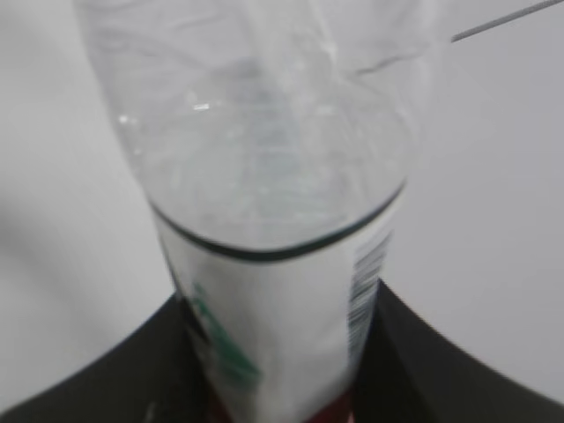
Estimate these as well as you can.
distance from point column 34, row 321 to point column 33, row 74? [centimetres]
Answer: Roughly 11.7 centimetres
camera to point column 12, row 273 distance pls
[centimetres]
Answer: Roughly 16.3 centimetres
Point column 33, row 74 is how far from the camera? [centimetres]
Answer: Roughly 20.9 centimetres
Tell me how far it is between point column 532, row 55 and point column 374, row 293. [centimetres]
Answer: Roughly 31.0 centimetres
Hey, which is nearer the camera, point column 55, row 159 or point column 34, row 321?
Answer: Point column 34, row 321
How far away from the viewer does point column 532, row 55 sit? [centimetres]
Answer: Roughly 32.6 centimetres
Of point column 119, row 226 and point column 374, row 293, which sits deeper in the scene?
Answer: Point column 119, row 226
